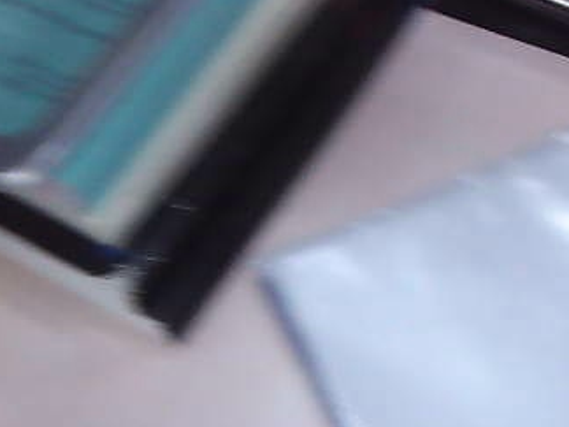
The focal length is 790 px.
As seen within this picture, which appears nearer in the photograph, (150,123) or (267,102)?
(150,123)

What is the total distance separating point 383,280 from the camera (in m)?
0.432

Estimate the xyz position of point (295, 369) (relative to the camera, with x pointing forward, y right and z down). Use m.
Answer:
(0.411, 0.006, 0.081)

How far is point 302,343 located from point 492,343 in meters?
0.099

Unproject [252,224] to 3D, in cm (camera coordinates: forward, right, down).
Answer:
(44.9, -1.8, 0.6)

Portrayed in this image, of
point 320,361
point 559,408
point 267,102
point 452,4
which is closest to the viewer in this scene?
point 559,408

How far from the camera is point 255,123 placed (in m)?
0.446

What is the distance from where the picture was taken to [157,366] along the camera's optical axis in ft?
1.391

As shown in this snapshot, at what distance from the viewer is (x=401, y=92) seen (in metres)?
0.503

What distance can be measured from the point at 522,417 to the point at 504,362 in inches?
1.18

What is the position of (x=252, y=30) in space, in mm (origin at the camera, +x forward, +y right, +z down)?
(454, -17, -100)

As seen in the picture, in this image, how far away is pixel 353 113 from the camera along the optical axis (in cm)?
50.0

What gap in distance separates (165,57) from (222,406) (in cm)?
17.7

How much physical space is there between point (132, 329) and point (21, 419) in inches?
2.83

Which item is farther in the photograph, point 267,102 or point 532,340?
point 267,102

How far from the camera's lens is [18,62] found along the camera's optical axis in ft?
1.361

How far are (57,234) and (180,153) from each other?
0.075 metres

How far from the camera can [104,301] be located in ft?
1.414

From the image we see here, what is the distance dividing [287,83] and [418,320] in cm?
15.4

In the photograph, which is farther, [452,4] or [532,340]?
[452,4]

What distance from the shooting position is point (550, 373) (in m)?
0.389

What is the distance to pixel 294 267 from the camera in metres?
0.444

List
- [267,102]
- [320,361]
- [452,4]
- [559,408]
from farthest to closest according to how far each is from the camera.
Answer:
[452,4], [267,102], [320,361], [559,408]
